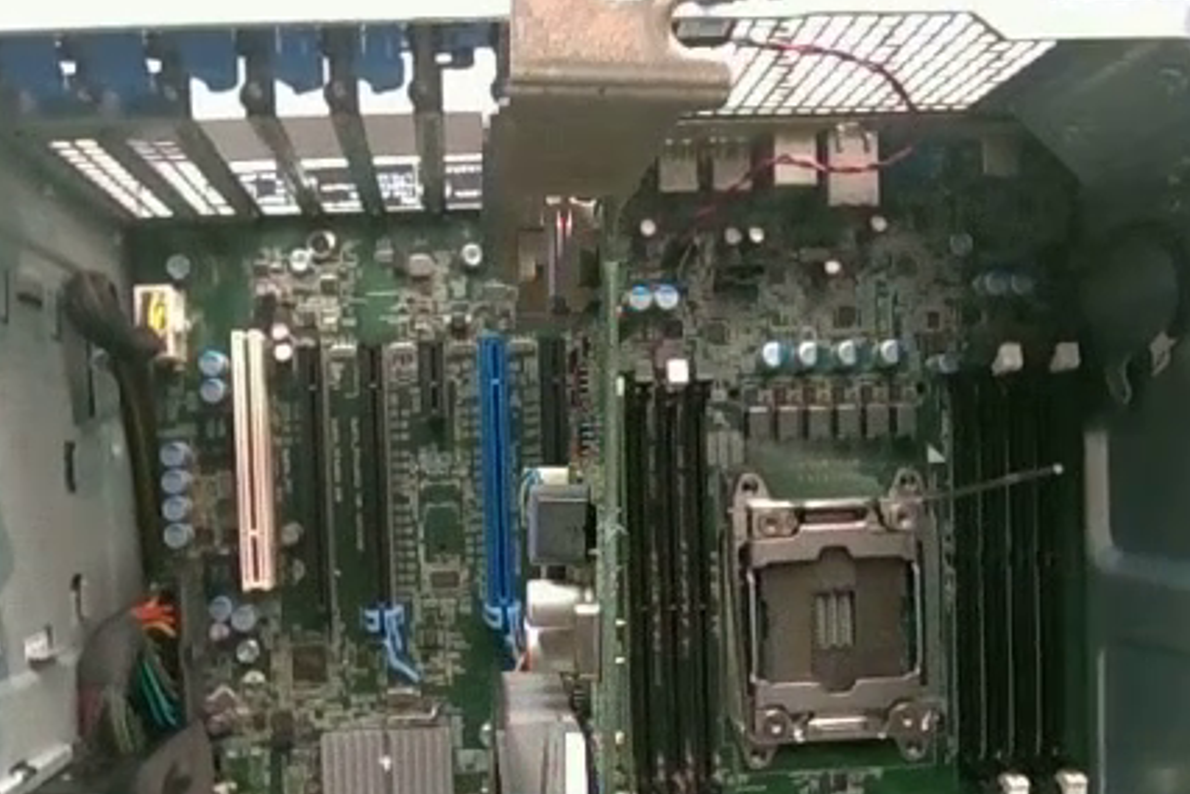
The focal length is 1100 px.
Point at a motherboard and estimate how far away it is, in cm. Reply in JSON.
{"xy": [742, 458], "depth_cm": 38.0}
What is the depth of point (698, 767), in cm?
37.8
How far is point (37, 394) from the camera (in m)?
0.29
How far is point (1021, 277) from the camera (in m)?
0.38
